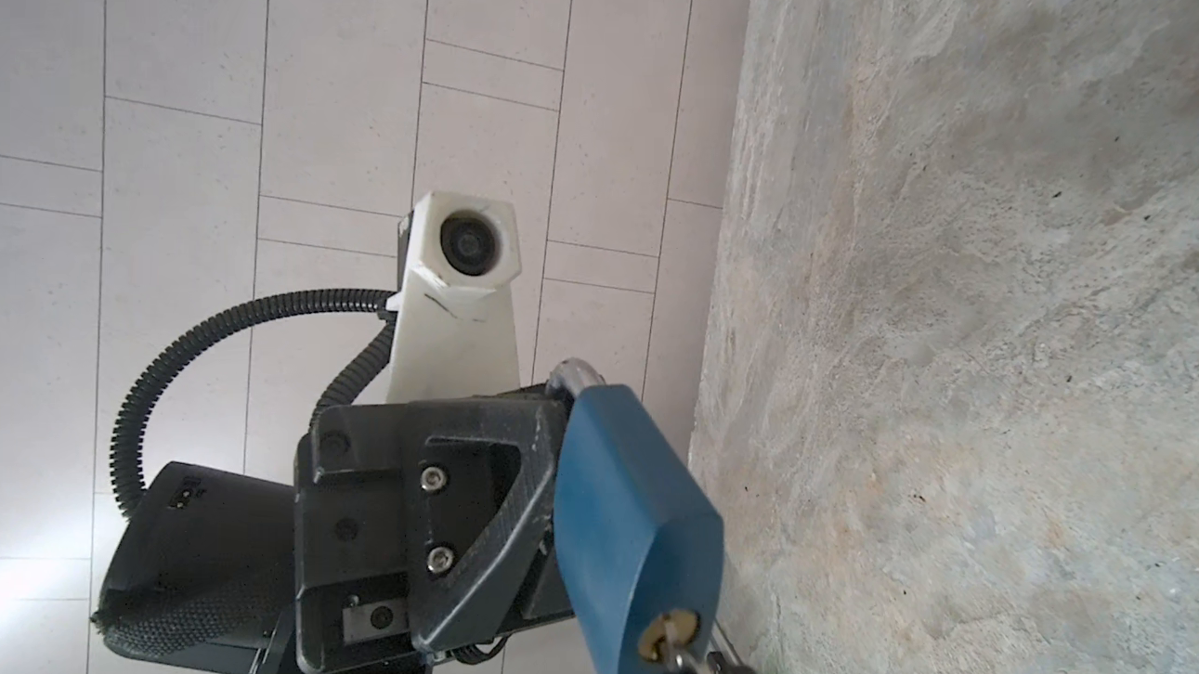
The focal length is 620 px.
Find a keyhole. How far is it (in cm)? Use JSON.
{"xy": [663, 630], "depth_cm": 9.9}
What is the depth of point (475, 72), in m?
0.61
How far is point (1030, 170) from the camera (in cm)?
26.6
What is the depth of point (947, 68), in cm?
32.2
